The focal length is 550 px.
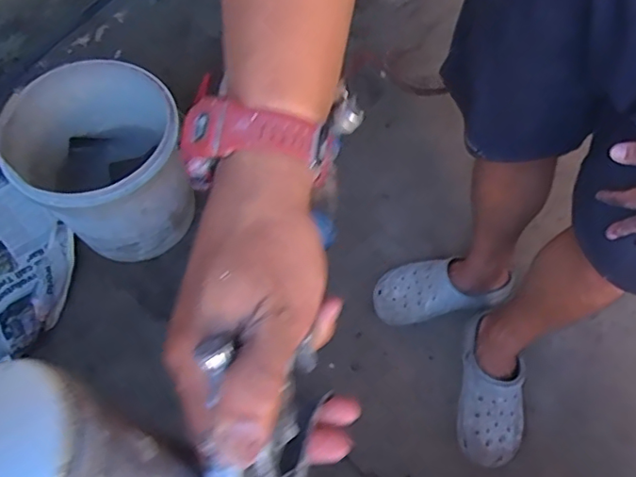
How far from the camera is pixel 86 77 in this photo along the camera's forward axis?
0.995 meters

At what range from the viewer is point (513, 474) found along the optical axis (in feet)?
3.189

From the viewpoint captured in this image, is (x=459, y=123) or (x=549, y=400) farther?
(x=459, y=123)

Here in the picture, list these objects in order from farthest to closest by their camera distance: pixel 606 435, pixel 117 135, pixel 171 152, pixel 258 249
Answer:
pixel 117 135, pixel 606 435, pixel 171 152, pixel 258 249

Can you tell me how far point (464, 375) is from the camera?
3.364ft

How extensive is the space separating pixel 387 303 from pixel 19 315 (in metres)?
0.705

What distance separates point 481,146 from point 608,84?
8.15 inches

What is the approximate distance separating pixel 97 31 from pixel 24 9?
17.5 cm

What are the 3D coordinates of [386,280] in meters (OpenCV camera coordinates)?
(0.138, 0.084, 1.109)

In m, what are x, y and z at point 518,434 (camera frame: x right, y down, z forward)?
(0.361, 0.351, 0.986)

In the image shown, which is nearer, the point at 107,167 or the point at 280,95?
the point at 280,95

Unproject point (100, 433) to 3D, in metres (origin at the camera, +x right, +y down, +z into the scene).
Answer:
(-0.075, 0.067, 0.190)

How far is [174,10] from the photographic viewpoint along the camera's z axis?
138.3 centimetres

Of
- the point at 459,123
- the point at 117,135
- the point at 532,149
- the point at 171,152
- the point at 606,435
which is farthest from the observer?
the point at 459,123

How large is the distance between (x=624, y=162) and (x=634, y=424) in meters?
0.698

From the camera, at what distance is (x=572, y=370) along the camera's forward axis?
1040 mm

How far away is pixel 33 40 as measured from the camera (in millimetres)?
1262

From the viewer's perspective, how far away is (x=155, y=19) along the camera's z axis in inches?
54.21

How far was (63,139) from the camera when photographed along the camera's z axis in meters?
1.062

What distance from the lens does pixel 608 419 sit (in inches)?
40.18

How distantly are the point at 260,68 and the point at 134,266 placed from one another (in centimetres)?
96.5

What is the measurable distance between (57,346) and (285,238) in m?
0.965
